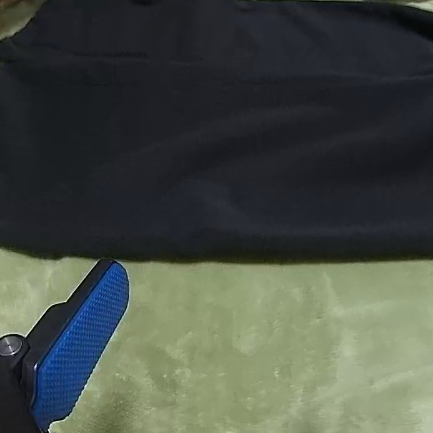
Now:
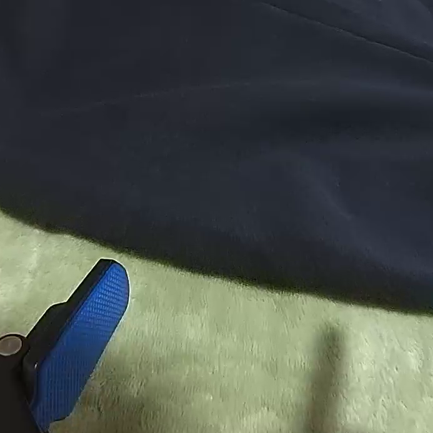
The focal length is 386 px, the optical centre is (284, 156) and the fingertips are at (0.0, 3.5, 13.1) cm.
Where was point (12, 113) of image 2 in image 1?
[20, 199]
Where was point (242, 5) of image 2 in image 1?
[151, 91]
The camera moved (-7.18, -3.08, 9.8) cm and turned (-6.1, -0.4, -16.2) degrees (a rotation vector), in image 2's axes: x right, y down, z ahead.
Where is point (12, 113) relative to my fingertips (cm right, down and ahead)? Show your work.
Match in image 1: (20, 199)
Lens distortion: large, but it has little effect on this depth
Corrected for the turn = (20, 199) rotated by (6.1, 0.4, 16.2) degrees = (27, 83)
Disparity in y = 83 - 113 = -30 px
Pixels from centre = 83 - 156 = -73 px
Depth = (focal length * move down - pixels from centre * move ahead) / disparity = (386 * (-3.08) - (-73) * 9.8) / (-30) = (-1188.88 - (-715.4)) / (-30) = -473.48 / (-30) = 15.8 cm
Right of the camera ~ -13.7 cm
Down from the camera ~ -2.2 cm
From the fingertips = (right, down, depth) - fingertips = (-13.7, -2.2, 15.8) - (0.0, 3.5, 13.1) = (-13.7, -5.7, 2.7) cm
Is that point where the fingertips would close? no
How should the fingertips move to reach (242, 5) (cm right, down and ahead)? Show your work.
Match in image 1: (151, 91)
Lens distortion: too large to triangulate
Estimated depth ~ 25.0 cm
Right of the camera ~ -2.9 cm
Down from the camera ~ -10.4 cm
From the fingertips = (right, down, depth) - fingertips = (-2.9, -10.4, 25.0) - (0.0, 3.5, 13.1) = (-2.9, -13.9, 11.9) cm
Is that point where the fingertips would close? no
